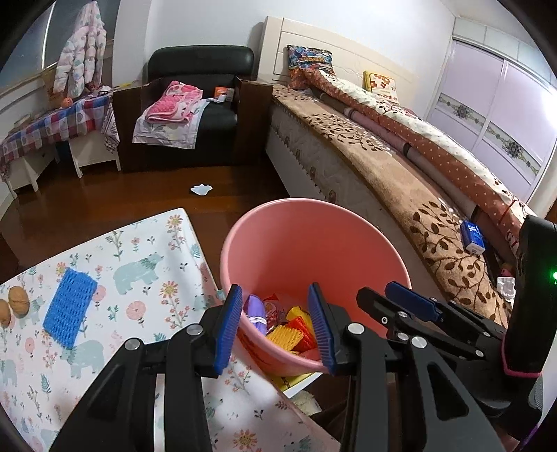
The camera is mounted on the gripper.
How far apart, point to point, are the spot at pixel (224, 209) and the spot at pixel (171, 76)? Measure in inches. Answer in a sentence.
As the crow flies, the spot at pixel (224, 209) to the spot at pixel (171, 76) is 44.4 inches.
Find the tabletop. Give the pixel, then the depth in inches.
(146, 250), 8.9 inches
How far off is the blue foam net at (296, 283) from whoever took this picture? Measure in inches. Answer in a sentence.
This image doesn't seem to have a blue foam net in it.
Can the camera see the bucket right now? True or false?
True
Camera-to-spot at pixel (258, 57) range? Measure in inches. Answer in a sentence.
The spot at pixel (258, 57) has a depth from the camera of 49.4 inches.
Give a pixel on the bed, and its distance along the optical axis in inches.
(400, 167), 21.3 inches
